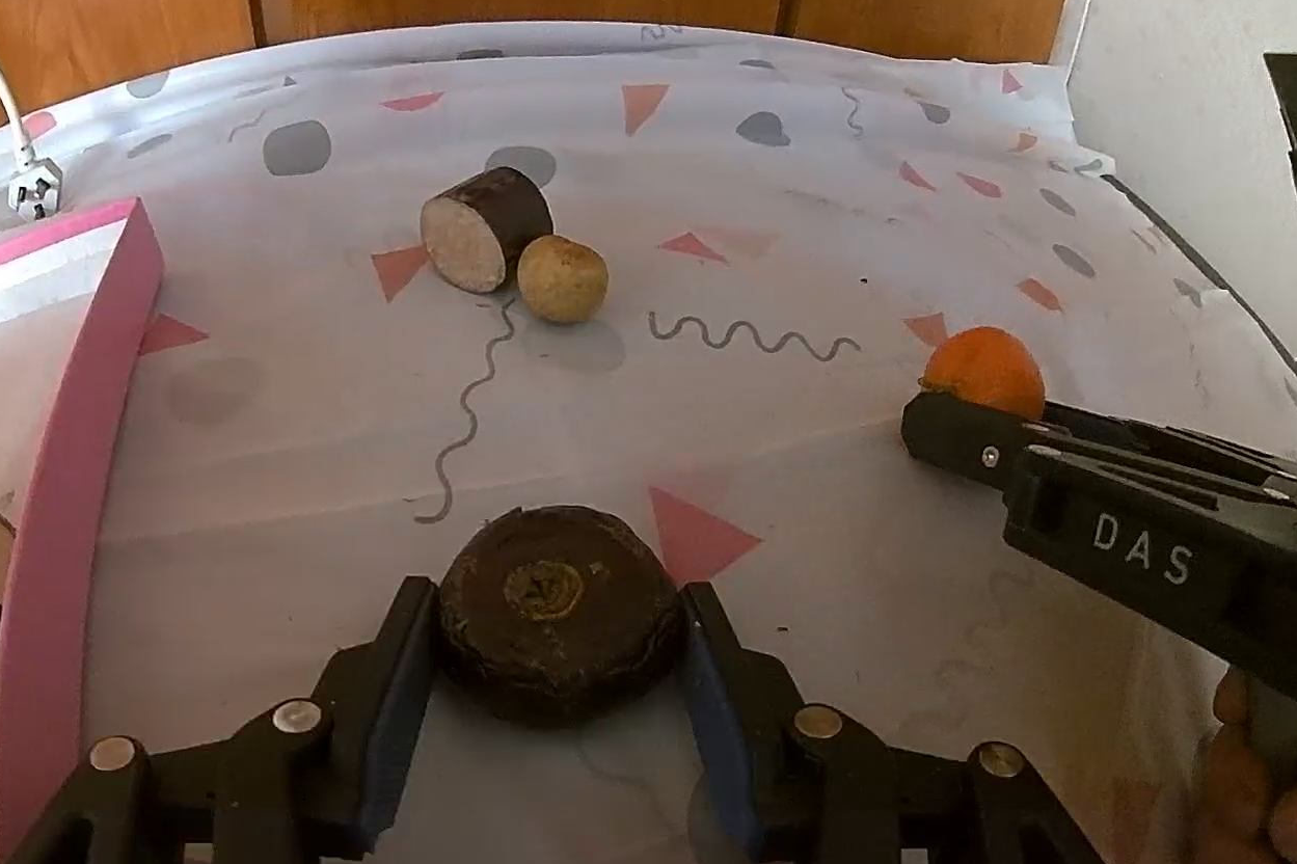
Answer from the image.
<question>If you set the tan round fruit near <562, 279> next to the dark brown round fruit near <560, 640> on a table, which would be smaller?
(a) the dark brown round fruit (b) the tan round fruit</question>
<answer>(b)</answer>
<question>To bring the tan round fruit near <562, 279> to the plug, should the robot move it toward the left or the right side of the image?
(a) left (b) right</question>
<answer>(a)</answer>
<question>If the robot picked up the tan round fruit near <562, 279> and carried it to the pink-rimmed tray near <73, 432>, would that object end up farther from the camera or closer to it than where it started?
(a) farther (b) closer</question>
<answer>(b)</answer>
